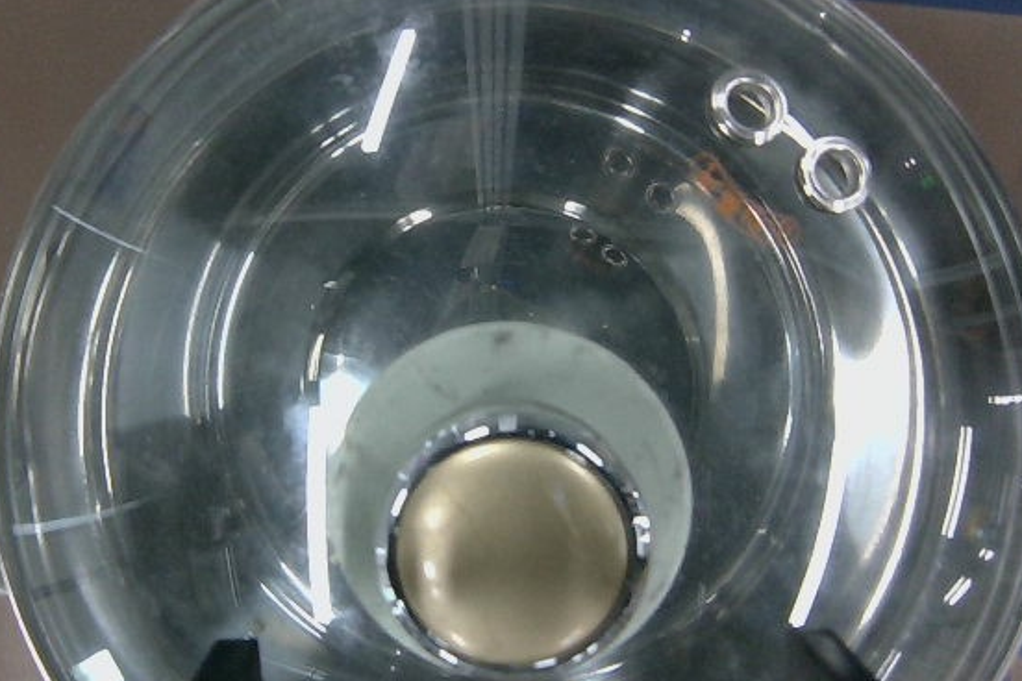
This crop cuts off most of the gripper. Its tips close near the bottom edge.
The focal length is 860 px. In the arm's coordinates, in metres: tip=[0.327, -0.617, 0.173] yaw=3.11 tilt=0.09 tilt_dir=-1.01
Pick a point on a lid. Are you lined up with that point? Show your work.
Lid: at (226, 265)
Spot straight below the gripper: (517, 650)
Error right in the image ≈ -0.083 m
Error up in the image ≈ 0.078 m
Image right, in the arm's axes = (cos(yaw), sin(yaw)) = (cos(3.11), sin(3.11)) = (-1.000, 0.032)
Image up, in the arm's axes = (-sin(yaw), cos(yaw)) = (-0.032, -1.000)
Move = error right * image right + error up * image up = -0.083 * (-1.000, 0.032) + 0.078 * (-0.032, -1.000) = (0.081, -0.081) m
Target = tip + move = (0.327, -0.617) + (0.081, -0.081) = (0.408, -0.698) m
Distance to move = sqrt(0.081^2 + (-0.081)^2) = 0.115 m
Lined up (within 0.02 m)? 0.115 >= 0.02, so no
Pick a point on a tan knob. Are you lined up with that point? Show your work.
Tan knob: at (515, 554)
Spot straight below the gripper: (517, 650)
Error right in the image ≈ 0.000 m
Error up in the image ≈ 0.025 m
Image right, in the arm's axes = (cos(yaw), sin(yaw)) = (cos(3.11), sin(3.11)) = (-1.000, 0.032)
Image up, in the arm's axes = (-sin(yaw), cos(yaw)) = (-0.032, -1.000)
Move = error right * image right + error up * image up = 0.000 * (-1.000, 0.032) + 0.025 * (-0.032, -1.000) = (-0.001, -0.025) m
Target = tip + move = (0.327, -0.617) + (-0.001, -0.025) = (0.326, -0.642) m
Distance to move = sqrt((-0.001)^2 + (-0.025)^2) = 0.025 m
Lined up (within 0.02 m)? 0.025 >= 0.02, so no
